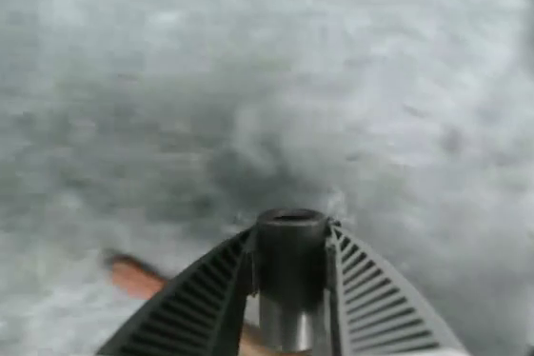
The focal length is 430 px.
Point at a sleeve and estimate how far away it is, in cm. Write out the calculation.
Pixel: (291, 252)
Edges: (292, 209), (292, 351)
Size in pixels = 351 - 209 = 142 px
Real size ≈ 3.8 cm
Distance from the camera = focal length × real size / size in pixels = 430 × 3.8 / 142 = 11.5 cm
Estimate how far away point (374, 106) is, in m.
0.142
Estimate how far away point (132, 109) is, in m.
0.135
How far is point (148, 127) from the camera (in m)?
0.136
